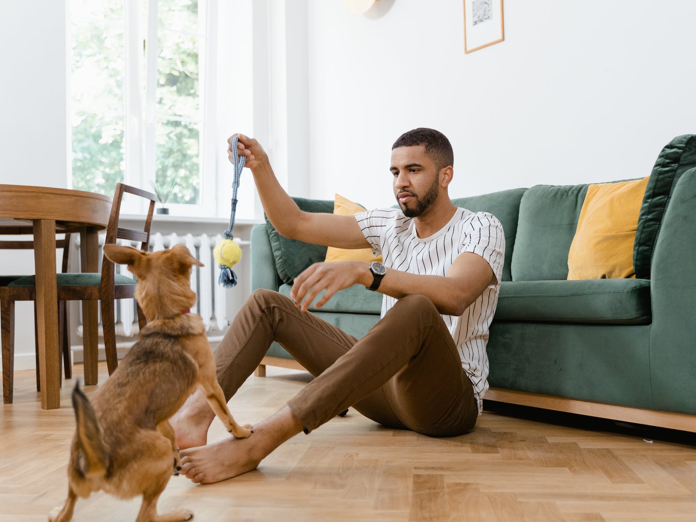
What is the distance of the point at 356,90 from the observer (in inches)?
166

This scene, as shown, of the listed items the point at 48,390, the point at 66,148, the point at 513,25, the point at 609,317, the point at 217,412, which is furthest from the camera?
the point at 66,148

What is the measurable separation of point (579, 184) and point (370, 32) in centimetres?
201

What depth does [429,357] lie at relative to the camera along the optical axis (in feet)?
4.90

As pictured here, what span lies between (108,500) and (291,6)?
401 cm

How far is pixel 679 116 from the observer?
255 cm

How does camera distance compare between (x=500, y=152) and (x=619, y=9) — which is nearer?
(x=619, y=9)

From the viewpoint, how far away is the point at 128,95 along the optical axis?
4313 millimetres

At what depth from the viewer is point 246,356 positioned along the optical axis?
5.29ft

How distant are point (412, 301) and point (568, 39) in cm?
207

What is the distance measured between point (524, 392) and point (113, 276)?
1764 mm

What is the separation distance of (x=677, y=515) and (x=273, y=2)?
4343 mm

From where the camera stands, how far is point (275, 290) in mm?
3169

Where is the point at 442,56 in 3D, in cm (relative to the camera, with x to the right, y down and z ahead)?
(54, -116, 357)

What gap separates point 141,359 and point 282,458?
0.64 m

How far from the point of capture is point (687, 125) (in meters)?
2.52

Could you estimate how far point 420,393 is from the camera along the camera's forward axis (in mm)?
1570

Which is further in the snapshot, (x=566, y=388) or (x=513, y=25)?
(x=513, y=25)

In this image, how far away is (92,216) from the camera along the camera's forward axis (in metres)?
2.67

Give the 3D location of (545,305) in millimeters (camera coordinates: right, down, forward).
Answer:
(606, 136, 1923)

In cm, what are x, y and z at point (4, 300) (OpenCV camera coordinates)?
(-142, 16, 262)

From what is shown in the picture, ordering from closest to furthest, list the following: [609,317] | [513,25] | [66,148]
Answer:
1. [609,317]
2. [513,25]
3. [66,148]

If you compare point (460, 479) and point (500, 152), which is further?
point (500, 152)
